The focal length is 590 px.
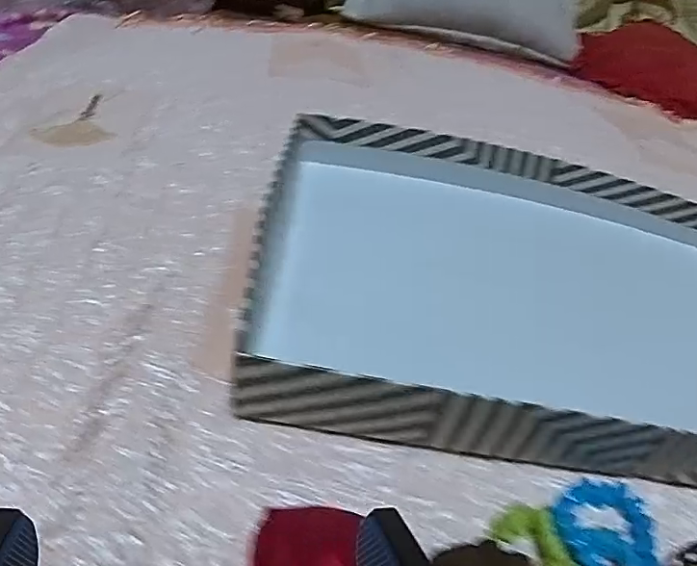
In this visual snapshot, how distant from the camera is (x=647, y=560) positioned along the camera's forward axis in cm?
20.3

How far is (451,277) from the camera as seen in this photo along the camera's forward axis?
32.5 cm

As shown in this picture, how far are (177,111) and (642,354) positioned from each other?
381mm

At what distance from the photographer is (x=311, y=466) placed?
0.721 feet

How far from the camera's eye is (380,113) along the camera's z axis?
0.499m

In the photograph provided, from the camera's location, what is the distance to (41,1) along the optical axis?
70.4 centimetres

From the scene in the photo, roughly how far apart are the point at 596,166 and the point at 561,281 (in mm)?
215

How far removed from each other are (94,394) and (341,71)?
0.443 m

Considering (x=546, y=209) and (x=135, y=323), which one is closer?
(x=135, y=323)

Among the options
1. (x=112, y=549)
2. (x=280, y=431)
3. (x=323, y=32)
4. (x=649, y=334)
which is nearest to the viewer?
(x=112, y=549)

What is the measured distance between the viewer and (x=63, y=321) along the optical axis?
10.16 inches

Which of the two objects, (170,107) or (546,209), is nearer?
(546,209)

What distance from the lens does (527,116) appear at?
1.829 feet

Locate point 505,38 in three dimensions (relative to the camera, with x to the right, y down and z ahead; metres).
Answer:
(0.275, -0.398, 0.895)

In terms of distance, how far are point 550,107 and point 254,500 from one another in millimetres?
538

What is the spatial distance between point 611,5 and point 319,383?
112.1cm

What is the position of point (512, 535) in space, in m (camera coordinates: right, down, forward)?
(0.067, 0.091, 0.204)

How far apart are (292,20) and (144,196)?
0.634m

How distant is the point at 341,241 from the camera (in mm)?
335

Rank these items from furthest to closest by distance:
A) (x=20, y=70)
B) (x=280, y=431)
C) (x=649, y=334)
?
(x=20, y=70)
(x=649, y=334)
(x=280, y=431)

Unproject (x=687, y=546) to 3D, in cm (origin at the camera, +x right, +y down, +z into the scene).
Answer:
(16.0, 10.5, 21.4)

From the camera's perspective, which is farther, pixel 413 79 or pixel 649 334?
pixel 413 79

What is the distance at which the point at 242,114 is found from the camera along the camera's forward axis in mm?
463
